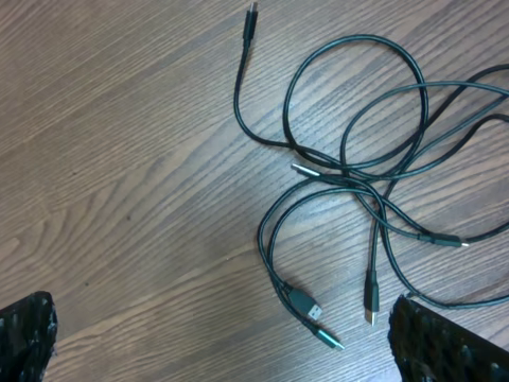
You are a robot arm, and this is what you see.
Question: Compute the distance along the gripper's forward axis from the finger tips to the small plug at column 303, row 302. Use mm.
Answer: 176 millimeters

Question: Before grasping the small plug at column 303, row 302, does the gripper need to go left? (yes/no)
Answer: no

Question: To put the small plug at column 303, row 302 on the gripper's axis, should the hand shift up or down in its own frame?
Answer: down

